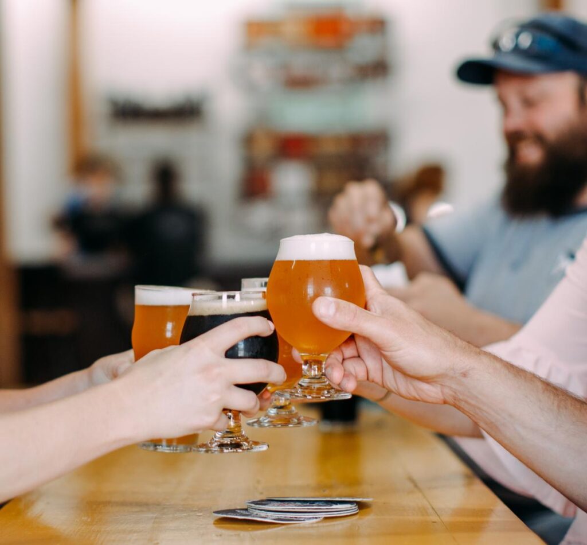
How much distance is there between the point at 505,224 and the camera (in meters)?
2.65

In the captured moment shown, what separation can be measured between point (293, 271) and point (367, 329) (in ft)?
0.61

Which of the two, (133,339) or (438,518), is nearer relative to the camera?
(438,518)

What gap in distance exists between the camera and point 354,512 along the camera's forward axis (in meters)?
1.16

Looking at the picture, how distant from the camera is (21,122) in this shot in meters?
6.91

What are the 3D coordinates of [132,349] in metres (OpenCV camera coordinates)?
(-0.29, 0.14, 1.41)

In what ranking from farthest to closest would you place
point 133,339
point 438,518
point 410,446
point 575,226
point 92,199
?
point 92,199 → point 575,226 → point 410,446 → point 133,339 → point 438,518

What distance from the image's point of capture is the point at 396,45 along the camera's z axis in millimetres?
6941

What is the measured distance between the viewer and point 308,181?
270 inches

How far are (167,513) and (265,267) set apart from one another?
5.06m

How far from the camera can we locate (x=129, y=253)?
579cm

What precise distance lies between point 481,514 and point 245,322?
472mm

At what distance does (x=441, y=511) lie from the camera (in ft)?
3.95

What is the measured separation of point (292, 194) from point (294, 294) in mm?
5671

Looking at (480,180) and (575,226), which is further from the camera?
(480,180)

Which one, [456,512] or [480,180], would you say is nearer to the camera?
[456,512]

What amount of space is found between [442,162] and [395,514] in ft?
19.0

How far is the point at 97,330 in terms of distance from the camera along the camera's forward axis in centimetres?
584

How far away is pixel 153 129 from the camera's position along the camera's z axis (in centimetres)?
697

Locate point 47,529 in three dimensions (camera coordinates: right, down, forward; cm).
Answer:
(-35, 36, 112)

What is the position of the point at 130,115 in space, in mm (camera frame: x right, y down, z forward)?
(-1434, -1389, 6953)

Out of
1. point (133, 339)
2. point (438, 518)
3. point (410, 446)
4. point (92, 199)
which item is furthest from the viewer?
point (92, 199)

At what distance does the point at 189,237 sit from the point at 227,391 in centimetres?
474
